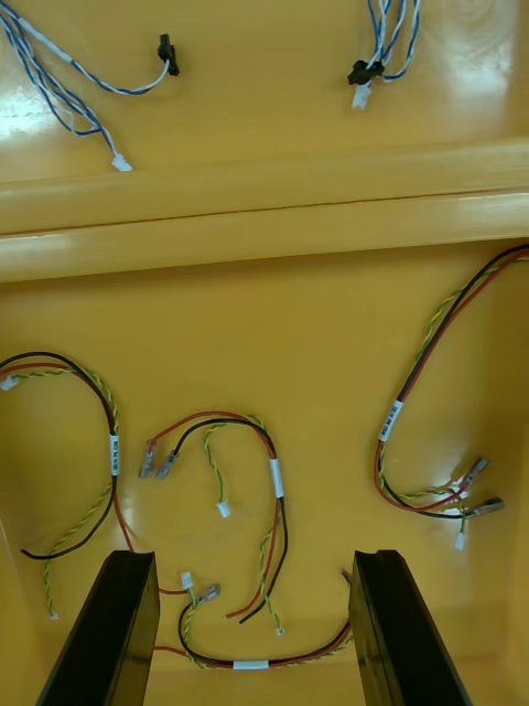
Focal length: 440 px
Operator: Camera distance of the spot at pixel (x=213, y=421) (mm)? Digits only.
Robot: 235
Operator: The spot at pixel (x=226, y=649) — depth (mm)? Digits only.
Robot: 285
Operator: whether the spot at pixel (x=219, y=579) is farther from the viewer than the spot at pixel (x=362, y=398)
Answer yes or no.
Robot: Yes
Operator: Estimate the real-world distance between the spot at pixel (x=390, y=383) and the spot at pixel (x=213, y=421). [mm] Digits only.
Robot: 96
